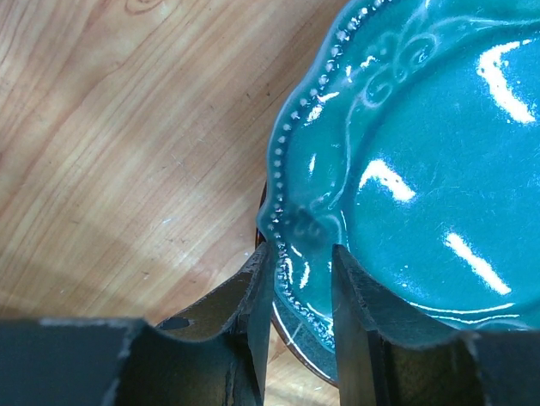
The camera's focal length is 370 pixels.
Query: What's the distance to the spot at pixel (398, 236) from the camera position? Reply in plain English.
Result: The camera is 16.2 centimeters from the spot at pixel (398, 236).
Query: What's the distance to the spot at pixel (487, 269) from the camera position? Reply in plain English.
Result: The camera is 16.9 centimeters from the spot at pixel (487, 269).
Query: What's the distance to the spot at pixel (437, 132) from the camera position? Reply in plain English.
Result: The camera is 14.2 centimeters from the spot at pixel (437, 132).
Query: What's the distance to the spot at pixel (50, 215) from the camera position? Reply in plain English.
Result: The camera is 17.4 centimeters from the spot at pixel (50, 215).
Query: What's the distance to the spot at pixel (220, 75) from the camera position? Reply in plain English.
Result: The camera is 15.3 centimeters from the spot at pixel (220, 75).
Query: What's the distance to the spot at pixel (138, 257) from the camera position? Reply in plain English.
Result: The camera is 18.5 centimeters from the spot at pixel (138, 257).
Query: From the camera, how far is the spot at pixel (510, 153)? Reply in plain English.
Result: The camera is 14.6 centimeters from the spot at pixel (510, 153).
